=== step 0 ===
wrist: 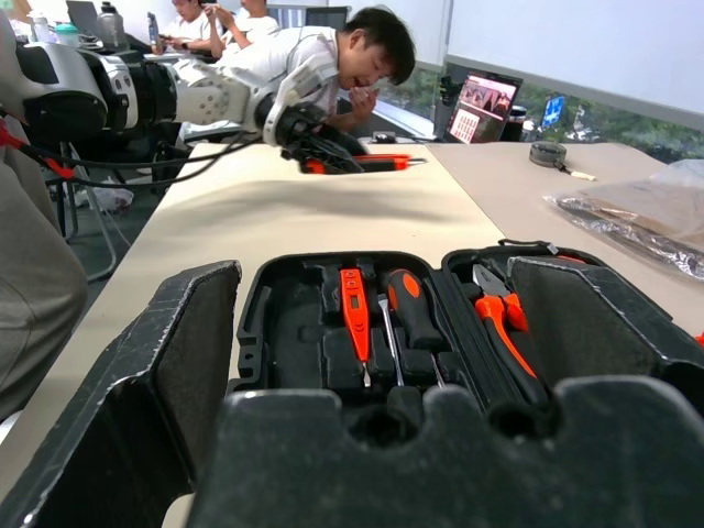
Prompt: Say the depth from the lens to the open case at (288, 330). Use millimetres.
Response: Its depth is about 310 millimetres.

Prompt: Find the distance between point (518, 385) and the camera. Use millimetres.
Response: Point (518, 385) sits about 247 millimetres away.

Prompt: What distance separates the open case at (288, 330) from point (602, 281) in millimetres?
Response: About 258 millimetres apart.

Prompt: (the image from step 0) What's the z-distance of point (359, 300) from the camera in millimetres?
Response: It's 315 millimetres away.

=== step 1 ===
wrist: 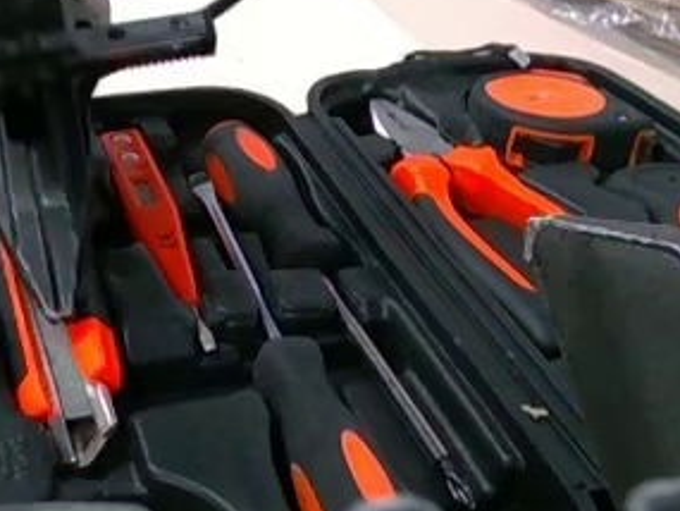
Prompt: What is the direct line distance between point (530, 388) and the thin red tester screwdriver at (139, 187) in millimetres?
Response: 140 millimetres or so.

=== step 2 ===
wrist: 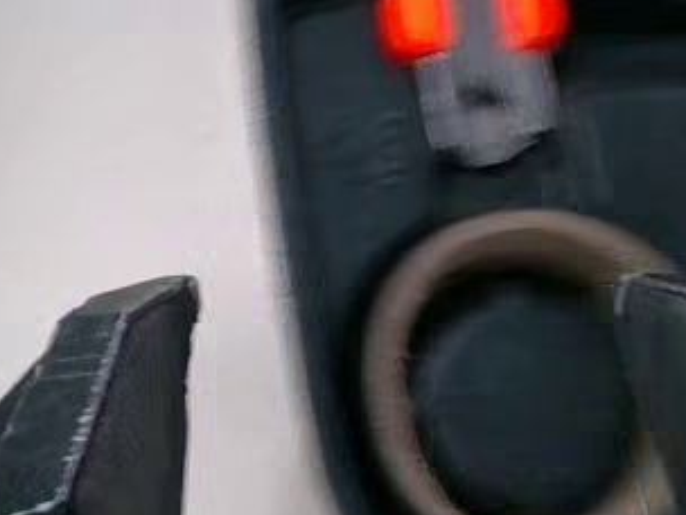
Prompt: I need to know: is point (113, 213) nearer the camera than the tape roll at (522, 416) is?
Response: No

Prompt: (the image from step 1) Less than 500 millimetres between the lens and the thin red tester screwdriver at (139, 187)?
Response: Yes

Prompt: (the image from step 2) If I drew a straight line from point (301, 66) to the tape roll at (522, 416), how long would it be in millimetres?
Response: Close to 64 millimetres.

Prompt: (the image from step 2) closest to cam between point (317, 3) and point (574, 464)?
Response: The closer one is point (574, 464).

